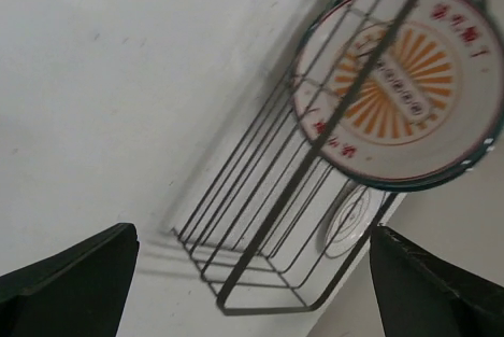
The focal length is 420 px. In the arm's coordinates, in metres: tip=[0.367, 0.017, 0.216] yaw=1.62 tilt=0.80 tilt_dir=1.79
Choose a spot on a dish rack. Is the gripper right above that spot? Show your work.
Dish rack: at (256, 241)
Going straight down, the gripper lands at: (17, 51)
Gap right in the picture ≈ 0.090 m
Gap up in the picture ≈ -0.164 m
Picture right, in the arm's axes = (cos(yaw), sin(yaw)) = (cos(1.62), sin(1.62)) = (-0.049, 0.999)
Picture up, in the arm's axes = (-sin(yaw), cos(yaw)) = (-0.999, -0.049)
Move = gap right × picture right + gap up × picture up = 0.090 × (-0.049, 0.999) + (-0.164) × (-0.999, -0.049) = (0.159, 0.098) m
Target = tip + move = (0.367, 0.017) + (0.159, 0.098) = (0.526, 0.115) m
Distance to move = √(0.159² + 0.098²) = 0.187 m
Lined up (within 0.02 m)? 0.187 ≥ 0.02, so no
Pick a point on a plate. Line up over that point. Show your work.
Plate: at (426, 117)
Going straight down, the gripper lands at: (17, 51)
Gap right in the picture ≈ 0.278 m
Gap up in the picture ≈ -0.113 m
Picture right, in the arm's axes = (cos(yaw), sin(yaw)) = (cos(1.62), sin(1.62)) = (-0.049, 0.999)
Picture up, in the arm's axes = (-sin(yaw), cos(yaw)) = (-0.999, -0.049)
Move = gap right × picture right + gap up × picture up = 0.278 × (-0.049, 0.999) + (-0.113) × (-0.999, -0.049) = (0.099, 0.283) m
Target = tip + move = (0.367, 0.017) + (0.099, 0.283) = (0.466, 0.300) m
Distance to move = √(0.099² + 0.283²) = 0.300 m
Lined up before moving (within 0.02 m)? 0.300 ≥ 0.02, so no
